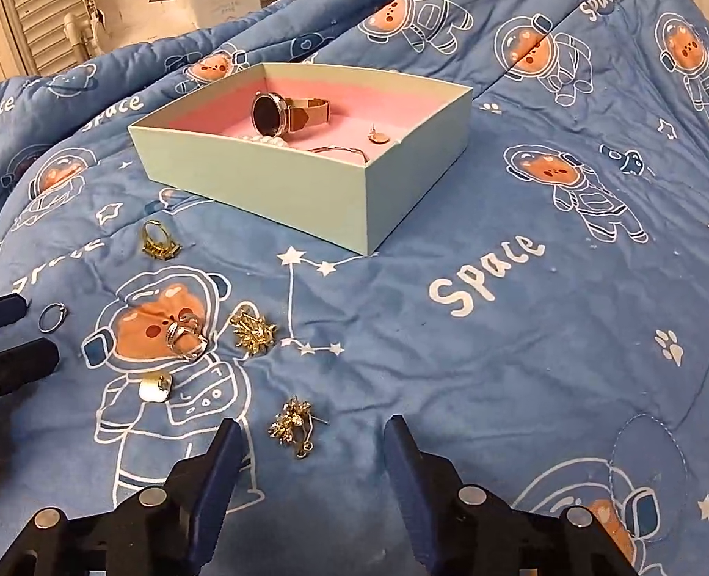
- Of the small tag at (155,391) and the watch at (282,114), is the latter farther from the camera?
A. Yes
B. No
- A.
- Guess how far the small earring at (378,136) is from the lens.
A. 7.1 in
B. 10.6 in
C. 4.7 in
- B.
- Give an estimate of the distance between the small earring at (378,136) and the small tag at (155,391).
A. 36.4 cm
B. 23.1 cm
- B.
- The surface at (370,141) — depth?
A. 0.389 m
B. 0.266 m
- B.
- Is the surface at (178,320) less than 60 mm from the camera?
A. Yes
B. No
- B.
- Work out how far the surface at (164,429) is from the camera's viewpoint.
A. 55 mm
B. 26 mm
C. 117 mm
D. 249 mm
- C.
